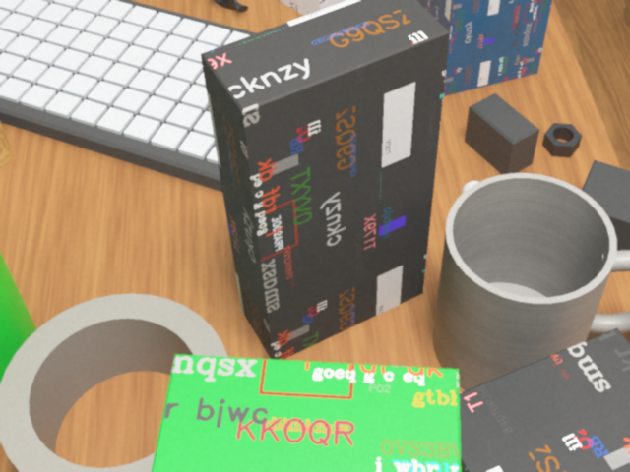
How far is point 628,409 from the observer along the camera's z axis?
1.148 feet

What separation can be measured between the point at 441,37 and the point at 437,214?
185 mm

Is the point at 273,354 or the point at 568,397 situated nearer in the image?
the point at 568,397

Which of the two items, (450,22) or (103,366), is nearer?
(103,366)

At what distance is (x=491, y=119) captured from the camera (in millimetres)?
539

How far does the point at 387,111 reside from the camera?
37.9cm

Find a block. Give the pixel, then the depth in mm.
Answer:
(501, 135), 533 mm

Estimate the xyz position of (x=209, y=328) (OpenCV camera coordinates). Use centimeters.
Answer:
(-4.9, 4.3, 43.3)

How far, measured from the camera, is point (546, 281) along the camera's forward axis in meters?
0.484

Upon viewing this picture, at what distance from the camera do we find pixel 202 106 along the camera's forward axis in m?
0.575

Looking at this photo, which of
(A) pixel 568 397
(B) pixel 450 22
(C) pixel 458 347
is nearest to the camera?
(A) pixel 568 397

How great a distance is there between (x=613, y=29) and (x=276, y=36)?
188.0 centimetres

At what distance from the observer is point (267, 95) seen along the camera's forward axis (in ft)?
1.125

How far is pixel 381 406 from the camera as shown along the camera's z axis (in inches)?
10.65

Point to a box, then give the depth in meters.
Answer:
(328,164), 0.384 meters

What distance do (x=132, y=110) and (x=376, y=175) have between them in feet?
0.742

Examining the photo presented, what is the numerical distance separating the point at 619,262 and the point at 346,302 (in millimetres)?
133

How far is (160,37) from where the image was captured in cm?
61.9

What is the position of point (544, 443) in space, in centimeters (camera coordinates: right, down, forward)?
(8.5, 7.7, 34.2)
